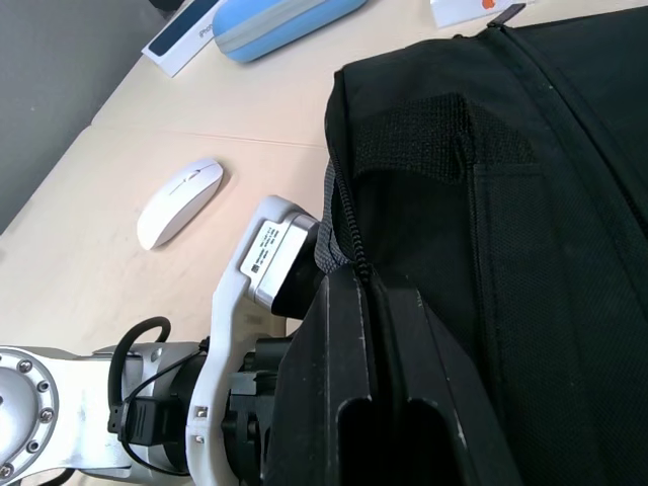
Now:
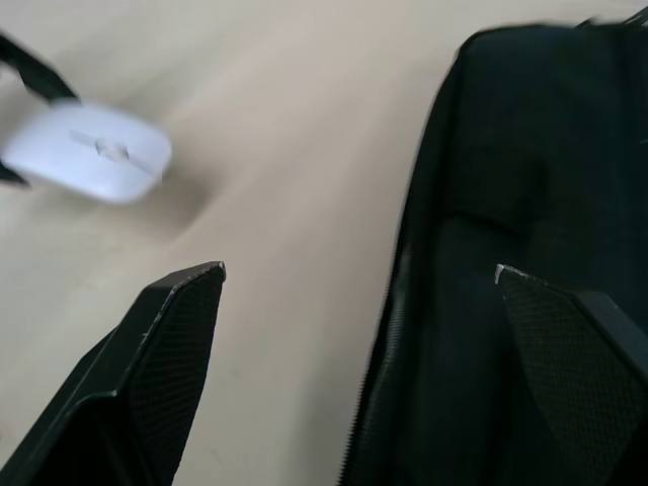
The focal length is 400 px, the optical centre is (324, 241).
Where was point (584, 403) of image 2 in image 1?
on the gripper
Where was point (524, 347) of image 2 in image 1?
on the gripper
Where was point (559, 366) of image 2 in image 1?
on the gripper
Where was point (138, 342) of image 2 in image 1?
on the gripper
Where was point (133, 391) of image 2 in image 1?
on the gripper
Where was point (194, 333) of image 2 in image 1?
on the gripper
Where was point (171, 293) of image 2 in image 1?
on the gripper
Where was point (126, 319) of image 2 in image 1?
on the gripper
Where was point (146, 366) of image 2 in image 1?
on the gripper
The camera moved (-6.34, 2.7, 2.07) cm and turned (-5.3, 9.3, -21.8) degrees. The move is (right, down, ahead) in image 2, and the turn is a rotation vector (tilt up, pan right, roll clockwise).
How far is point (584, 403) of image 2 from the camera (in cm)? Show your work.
Same point in image 1: it moves with the camera, so can't triangulate
Depth: about 6.9 cm
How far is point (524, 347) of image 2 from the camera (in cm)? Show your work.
Same point in image 1: it moves with the camera, so can't triangulate
Depth: about 9.0 cm
